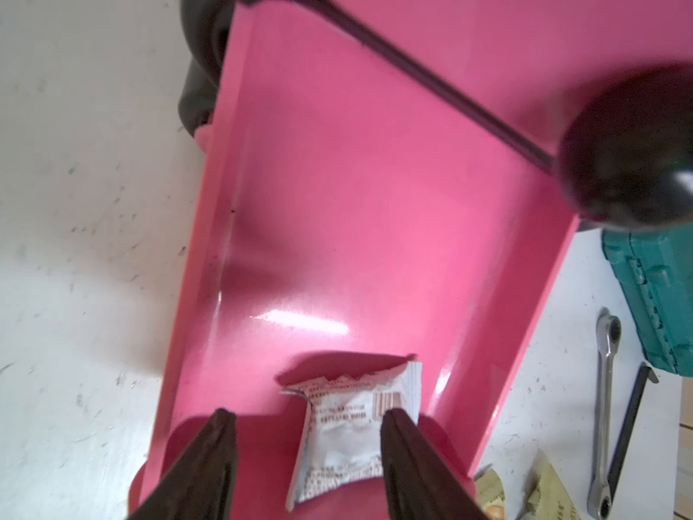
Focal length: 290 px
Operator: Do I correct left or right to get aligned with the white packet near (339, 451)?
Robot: right
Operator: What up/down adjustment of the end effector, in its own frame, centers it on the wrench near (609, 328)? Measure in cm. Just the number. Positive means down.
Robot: 14.4
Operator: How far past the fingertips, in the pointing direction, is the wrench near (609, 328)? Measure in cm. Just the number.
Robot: 21.7
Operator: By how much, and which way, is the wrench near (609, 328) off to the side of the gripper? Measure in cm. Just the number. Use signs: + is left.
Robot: -36.4
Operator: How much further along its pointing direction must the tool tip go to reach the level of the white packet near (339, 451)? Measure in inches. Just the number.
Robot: 0.6
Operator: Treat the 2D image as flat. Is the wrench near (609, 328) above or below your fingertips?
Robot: above
